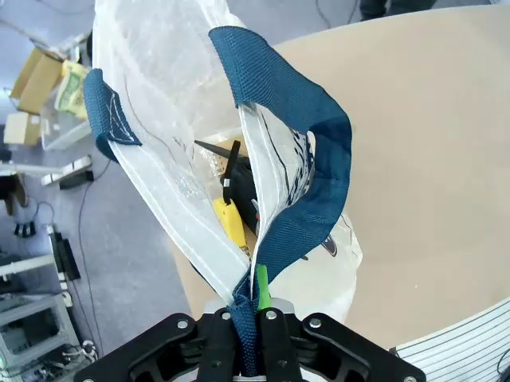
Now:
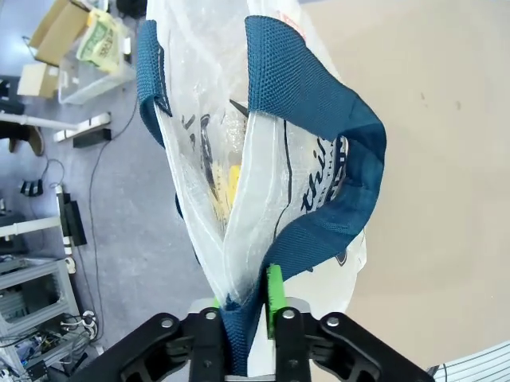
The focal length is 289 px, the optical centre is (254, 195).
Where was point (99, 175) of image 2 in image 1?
[85, 214]
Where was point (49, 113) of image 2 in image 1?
[34, 158]
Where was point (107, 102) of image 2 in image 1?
[86, 146]
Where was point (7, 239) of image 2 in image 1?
[5, 278]
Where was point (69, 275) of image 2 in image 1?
[67, 309]
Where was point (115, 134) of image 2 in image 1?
[96, 175]
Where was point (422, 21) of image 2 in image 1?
[314, 60]
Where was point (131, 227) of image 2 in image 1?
[118, 259]
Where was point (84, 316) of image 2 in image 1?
[83, 345]
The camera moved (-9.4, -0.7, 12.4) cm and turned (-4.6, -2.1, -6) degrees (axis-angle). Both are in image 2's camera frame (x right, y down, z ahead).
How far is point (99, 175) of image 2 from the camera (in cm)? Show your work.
In image 1: (85, 214)
Lens distortion: too large to triangulate
Depth by eye ~ 141.8 cm
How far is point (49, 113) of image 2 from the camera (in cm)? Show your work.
In image 1: (34, 158)
Lens distortion: too large to triangulate
Depth by eye ~ 151.8 cm
